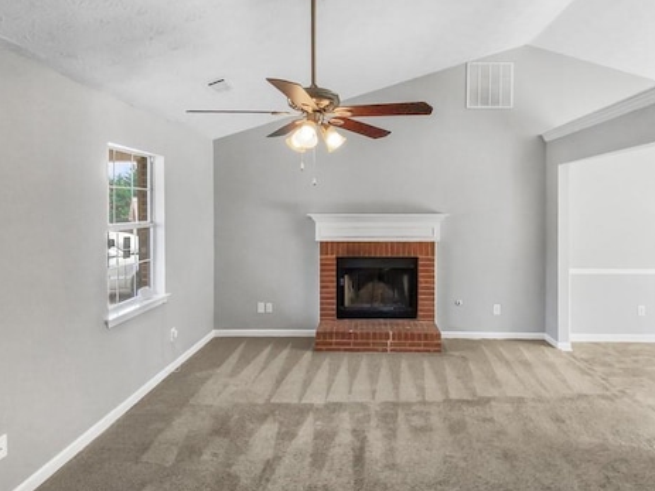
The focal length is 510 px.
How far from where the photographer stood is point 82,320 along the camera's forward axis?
10.7 ft

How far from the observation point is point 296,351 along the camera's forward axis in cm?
548

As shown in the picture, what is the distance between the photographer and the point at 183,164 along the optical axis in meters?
5.18

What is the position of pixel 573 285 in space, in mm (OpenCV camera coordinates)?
(2890, 467, 5850)

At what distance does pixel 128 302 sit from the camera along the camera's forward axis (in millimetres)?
4185

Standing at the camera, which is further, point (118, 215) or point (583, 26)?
point (583, 26)

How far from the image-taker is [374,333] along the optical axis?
5.45 m

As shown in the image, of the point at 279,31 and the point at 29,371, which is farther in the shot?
the point at 279,31

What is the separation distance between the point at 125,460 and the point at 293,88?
2345mm

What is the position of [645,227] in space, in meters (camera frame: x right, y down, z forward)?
(3.65, -0.21, 5.72)

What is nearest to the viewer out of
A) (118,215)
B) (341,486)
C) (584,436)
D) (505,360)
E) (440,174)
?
(341,486)

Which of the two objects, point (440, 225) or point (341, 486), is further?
point (440, 225)

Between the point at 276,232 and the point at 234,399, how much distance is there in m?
2.54

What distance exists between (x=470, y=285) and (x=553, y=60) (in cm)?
279

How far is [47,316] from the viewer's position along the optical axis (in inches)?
113

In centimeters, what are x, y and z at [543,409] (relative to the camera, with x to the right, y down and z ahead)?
(164, 125, 375)

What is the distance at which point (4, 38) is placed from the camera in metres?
2.49

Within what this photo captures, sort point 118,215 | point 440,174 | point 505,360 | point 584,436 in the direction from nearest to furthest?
point 584,436, point 118,215, point 505,360, point 440,174

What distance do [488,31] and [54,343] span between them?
4.57m

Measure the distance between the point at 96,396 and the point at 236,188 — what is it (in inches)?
129

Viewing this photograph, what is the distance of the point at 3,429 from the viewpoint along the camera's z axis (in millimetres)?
2506

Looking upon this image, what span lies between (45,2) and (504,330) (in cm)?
539

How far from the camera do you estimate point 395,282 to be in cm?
607
